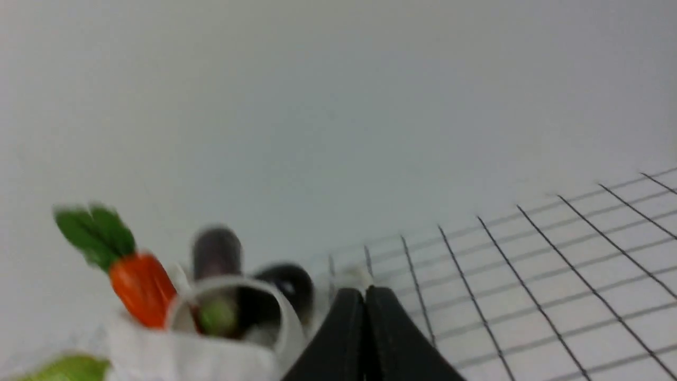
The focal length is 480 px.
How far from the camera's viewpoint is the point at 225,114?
563 mm

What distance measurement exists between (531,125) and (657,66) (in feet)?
0.498

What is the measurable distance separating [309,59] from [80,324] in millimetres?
487

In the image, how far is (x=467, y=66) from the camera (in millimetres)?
551

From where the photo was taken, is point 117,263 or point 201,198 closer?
point 117,263

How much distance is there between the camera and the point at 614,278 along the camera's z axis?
1.483ft

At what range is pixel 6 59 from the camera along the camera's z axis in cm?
52.3

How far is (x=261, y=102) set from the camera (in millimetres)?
559

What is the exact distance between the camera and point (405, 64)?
0.548 m

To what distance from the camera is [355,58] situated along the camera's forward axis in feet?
1.780

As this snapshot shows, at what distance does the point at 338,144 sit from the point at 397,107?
8.3cm

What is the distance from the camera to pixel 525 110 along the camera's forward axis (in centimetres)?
57.4

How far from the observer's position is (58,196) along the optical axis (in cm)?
59.6

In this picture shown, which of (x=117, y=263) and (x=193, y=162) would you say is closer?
(x=117, y=263)

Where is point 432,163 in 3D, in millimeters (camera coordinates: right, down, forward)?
(118, -40, 597)

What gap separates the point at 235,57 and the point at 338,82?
0.118 metres

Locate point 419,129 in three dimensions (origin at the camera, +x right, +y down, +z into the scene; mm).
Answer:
(98, -80, 579)

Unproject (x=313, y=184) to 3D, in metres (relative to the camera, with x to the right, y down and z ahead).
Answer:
(-0.032, -0.014, 0.604)

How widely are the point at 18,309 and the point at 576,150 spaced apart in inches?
30.25

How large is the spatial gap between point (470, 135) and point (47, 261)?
0.567m

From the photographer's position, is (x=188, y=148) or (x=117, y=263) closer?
(x=117, y=263)
